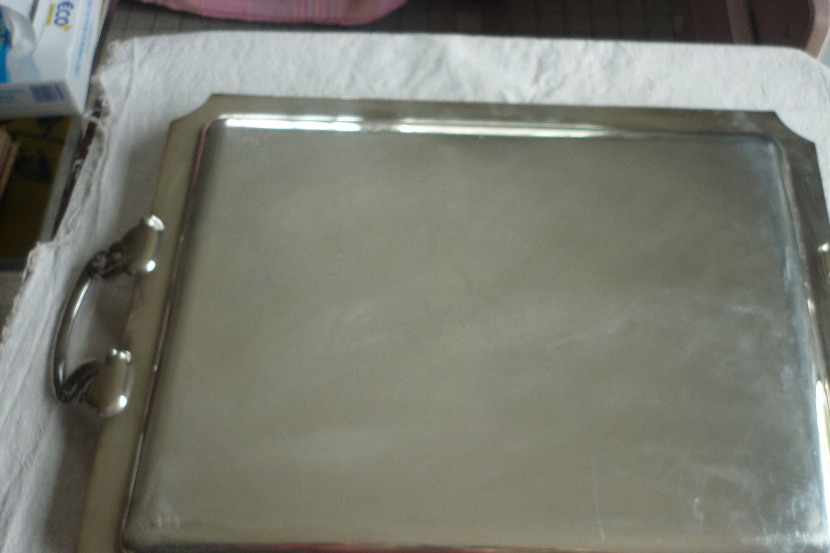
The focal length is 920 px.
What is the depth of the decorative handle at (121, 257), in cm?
60.2
